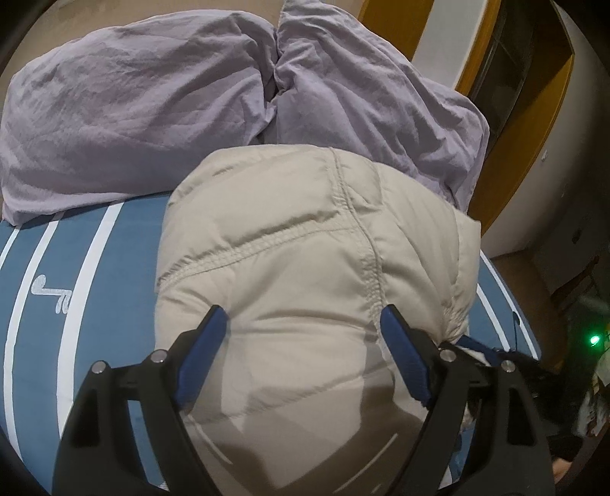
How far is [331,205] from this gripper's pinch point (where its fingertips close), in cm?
6.2

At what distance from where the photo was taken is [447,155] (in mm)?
424

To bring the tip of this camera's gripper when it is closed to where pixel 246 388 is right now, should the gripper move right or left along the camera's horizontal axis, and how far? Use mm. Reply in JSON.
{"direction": "left", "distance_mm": 28}

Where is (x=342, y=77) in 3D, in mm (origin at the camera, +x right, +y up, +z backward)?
(66, 289, -313)

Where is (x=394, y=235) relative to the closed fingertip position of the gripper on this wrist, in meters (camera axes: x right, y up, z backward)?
(0.053, 0.043, -0.001)

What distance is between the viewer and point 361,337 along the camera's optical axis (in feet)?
0.379

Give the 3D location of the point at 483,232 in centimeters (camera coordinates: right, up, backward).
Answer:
(121.9, 11.1, -124.6)

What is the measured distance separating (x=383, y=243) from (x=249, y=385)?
0.341ft

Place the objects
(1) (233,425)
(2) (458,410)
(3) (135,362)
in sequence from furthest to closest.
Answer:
(3) (135,362) → (1) (233,425) → (2) (458,410)

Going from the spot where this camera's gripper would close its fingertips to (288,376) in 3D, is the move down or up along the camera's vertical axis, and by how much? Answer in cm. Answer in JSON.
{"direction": "down", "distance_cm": 2.6}

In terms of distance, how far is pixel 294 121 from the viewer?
33.6 centimetres

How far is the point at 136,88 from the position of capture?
0.206 metres

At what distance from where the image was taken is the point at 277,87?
342 mm

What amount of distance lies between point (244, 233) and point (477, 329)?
40.5 cm

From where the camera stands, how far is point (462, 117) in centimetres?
39.6

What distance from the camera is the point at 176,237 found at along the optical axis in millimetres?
134

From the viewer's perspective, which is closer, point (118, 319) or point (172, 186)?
point (118, 319)

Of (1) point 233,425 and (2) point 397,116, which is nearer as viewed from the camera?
(1) point 233,425

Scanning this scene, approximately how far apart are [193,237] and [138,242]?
0.664ft

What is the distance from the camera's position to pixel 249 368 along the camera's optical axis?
0.104m

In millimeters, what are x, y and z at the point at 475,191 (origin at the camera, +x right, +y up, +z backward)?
(1172, 394, -1256)

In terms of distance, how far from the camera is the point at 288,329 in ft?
0.373

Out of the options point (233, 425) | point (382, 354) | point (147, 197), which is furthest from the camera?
point (147, 197)

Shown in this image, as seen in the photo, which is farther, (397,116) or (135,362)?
(397,116)

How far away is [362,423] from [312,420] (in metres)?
0.027

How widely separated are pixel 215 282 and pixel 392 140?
0.387 meters

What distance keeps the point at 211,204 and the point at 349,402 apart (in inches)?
5.42
